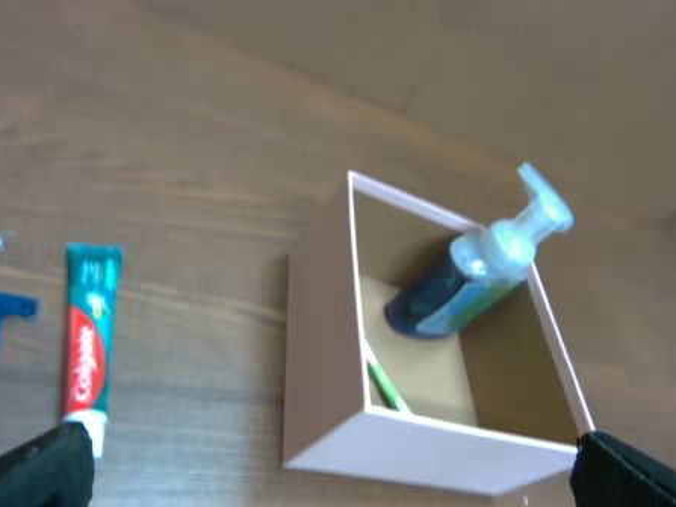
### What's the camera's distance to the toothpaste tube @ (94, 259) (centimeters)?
32.4 cm

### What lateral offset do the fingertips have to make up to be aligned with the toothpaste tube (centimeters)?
Left 16.0 cm

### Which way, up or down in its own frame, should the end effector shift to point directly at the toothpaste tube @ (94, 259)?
Down

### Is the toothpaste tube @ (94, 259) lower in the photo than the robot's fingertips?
No

